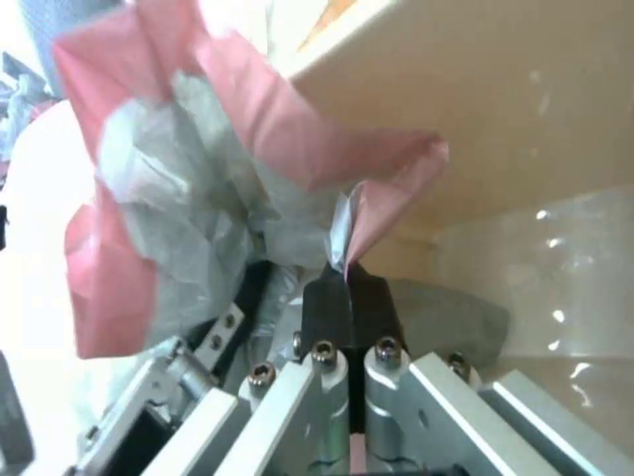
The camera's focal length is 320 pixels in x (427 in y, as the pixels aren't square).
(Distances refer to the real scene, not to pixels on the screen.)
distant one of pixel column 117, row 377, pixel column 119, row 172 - Pixel column 117, row 377
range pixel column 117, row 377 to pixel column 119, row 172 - 327 mm
